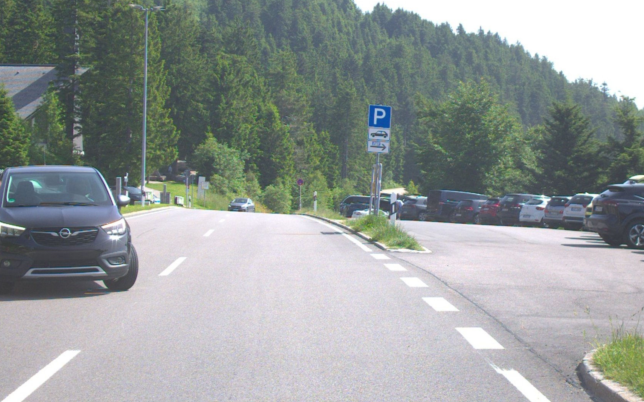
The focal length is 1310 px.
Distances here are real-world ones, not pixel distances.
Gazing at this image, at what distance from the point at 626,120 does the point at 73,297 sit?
65858 millimetres

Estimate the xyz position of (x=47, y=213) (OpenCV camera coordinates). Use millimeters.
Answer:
(-3325, 152, 15943)

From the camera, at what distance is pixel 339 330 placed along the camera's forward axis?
41.1ft

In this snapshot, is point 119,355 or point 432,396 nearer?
point 432,396

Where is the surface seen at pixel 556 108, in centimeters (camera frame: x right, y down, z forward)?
(1400, -550, 7814)

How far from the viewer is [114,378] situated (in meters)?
9.62

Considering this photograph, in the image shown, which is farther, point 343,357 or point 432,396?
point 343,357

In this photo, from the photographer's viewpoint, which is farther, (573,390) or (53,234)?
(53,234)

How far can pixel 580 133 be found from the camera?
253 ft

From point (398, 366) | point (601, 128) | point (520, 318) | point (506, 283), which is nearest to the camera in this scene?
point (398, 366)

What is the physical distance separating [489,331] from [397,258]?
10754mm

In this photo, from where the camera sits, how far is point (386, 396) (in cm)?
896

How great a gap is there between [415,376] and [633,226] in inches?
901

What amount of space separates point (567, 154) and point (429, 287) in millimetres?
61509

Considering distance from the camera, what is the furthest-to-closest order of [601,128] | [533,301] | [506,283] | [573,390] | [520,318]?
[601,128], [506,283], [533,301], [520,318], [573,390]

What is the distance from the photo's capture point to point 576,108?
78.0 metres

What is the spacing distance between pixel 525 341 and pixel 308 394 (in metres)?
3.25

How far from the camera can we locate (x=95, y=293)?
1623cm

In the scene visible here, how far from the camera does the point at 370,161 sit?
34353 millimetres

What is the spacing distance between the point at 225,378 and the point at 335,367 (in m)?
0.95

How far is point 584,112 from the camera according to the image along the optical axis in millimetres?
77921

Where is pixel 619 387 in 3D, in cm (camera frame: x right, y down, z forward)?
(197, 123, 866)

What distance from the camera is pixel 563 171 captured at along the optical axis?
76902 mm
